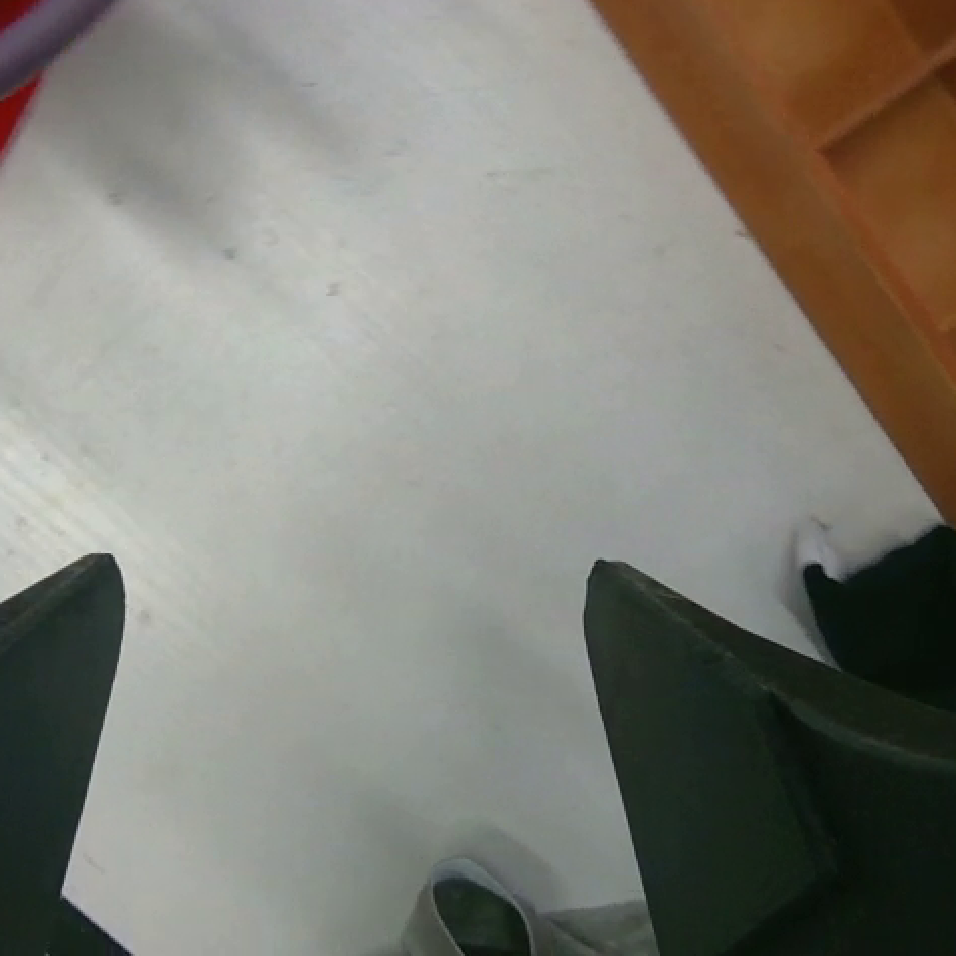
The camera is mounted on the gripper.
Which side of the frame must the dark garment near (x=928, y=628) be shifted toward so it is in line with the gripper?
Left.
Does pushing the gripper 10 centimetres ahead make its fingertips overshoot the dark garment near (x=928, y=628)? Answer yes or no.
Yes.
